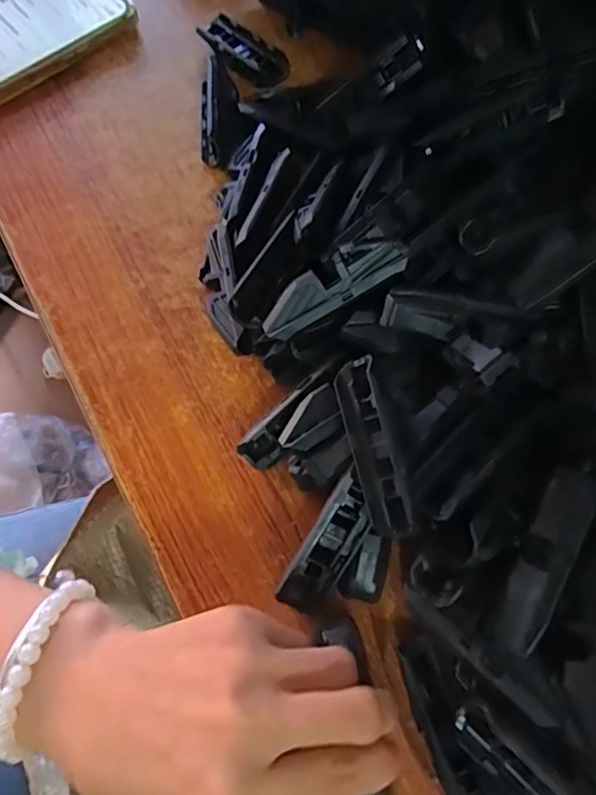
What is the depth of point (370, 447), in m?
0.23
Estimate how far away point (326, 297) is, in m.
0.26
